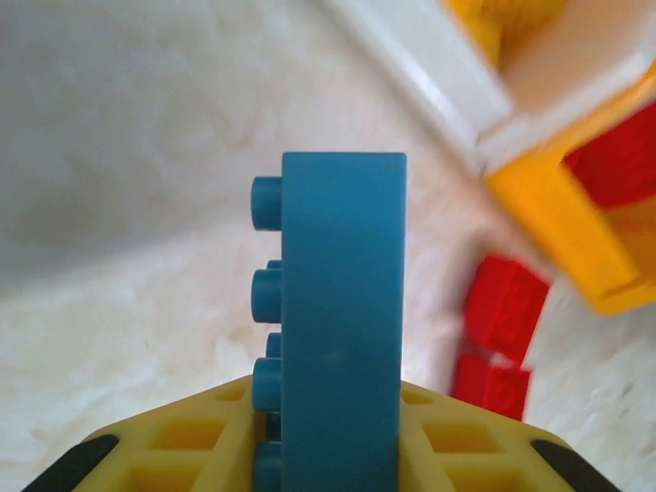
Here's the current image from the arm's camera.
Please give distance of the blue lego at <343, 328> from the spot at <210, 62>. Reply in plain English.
Going straight from the blue lego at <343, 328> to the spot at <210, 62> covers 131 mm.
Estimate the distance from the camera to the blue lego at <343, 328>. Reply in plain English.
In this image, the depth of the blue lego at <343, 328> is roughly 62 mm.
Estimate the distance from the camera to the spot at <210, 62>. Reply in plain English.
The z-distance from the camera to the spot at <210, 62> is 152 mm.
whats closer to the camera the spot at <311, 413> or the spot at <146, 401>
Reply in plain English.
Between the spot at <311, 413> and the spot at <146, 401>, the lens is nearest to the spot at <311, 413>.
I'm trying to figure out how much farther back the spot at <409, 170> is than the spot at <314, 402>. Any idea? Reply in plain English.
Behind the spot at <314, 402>, at a greater camera distance, sits the spot at <409, 170>, by 134 mm.
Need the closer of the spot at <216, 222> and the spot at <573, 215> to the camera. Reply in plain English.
Between the spot at <216, 222> and the spot at <573, 215>, the one that comes first in depth is the spot at <216, 222>.
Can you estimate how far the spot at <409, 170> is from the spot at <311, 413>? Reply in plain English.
The estimated distance from the spot at <409, 170> to the spot at <311, 413> is 154 mm.
